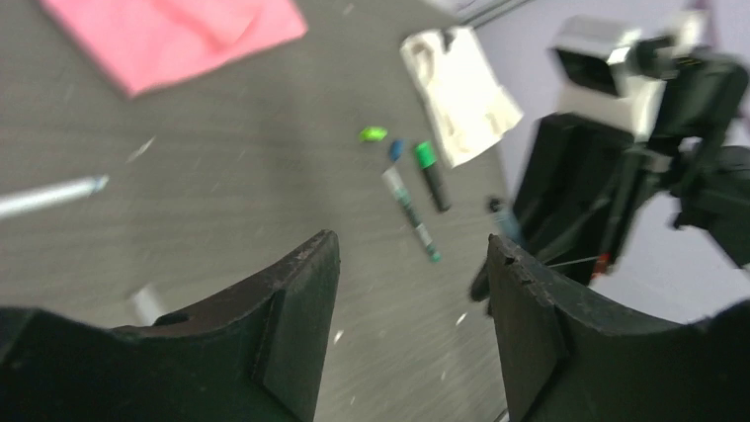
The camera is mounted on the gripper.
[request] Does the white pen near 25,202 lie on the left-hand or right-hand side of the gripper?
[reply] left
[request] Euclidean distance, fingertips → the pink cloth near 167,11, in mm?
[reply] ~331 mm
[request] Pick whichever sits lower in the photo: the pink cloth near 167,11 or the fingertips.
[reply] the fingertips
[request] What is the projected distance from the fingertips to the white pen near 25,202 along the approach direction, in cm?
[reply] ~7.3 cm
